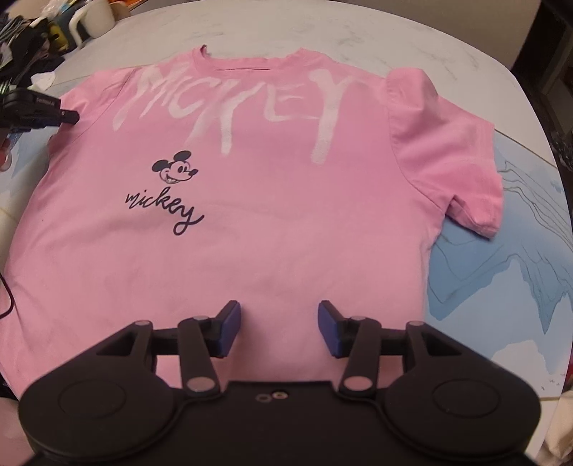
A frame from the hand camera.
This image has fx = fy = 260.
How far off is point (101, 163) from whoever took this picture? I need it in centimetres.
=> That's 24.0 cm.
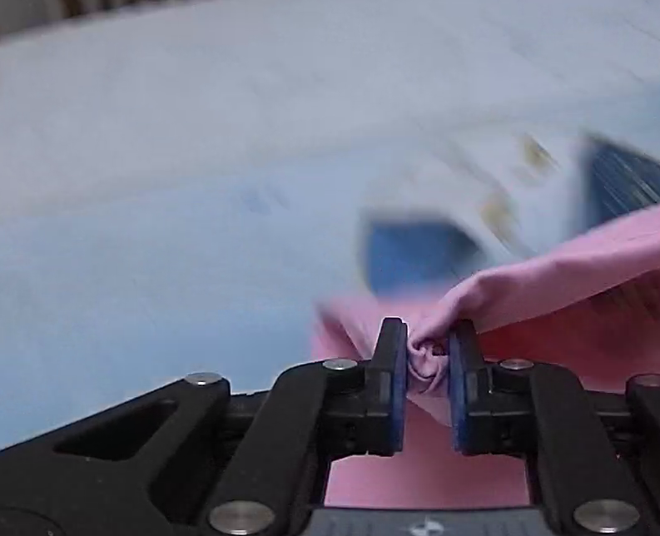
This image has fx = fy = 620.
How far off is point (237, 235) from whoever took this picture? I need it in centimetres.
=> That's 38.1 cm.
